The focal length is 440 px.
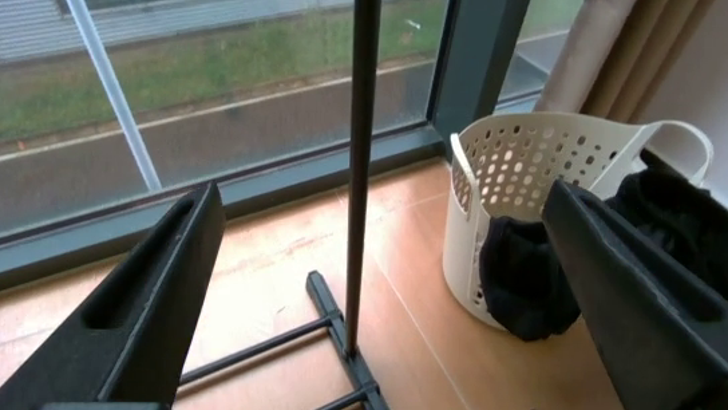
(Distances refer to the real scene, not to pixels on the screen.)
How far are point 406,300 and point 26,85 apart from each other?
2.835 ft

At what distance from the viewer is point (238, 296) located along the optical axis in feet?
3.167

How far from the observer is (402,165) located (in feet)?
4.239

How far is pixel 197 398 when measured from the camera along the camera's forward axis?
0.812 meters

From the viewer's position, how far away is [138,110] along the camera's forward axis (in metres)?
0.934

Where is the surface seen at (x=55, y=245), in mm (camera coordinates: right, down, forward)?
(-723, 96, 997)

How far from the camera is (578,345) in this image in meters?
0.927

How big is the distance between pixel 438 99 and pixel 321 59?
1.296 ft

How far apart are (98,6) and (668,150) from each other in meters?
1.368

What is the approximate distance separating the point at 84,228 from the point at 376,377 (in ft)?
2.589

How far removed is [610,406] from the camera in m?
0.830

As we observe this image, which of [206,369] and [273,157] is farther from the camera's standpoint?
[273,157]

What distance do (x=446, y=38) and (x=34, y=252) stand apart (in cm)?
112.1

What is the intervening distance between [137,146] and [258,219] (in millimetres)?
331

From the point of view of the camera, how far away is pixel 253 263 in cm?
102.6

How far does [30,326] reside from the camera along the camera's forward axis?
88.7 centimetres

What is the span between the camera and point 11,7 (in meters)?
0.724

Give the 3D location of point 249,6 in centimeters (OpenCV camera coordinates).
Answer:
(-23.0, -39.9, 87.7)

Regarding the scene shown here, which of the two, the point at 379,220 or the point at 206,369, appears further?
the point at 379,220

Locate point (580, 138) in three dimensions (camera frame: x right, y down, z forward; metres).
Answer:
(0.459, -0.141, 0.938)
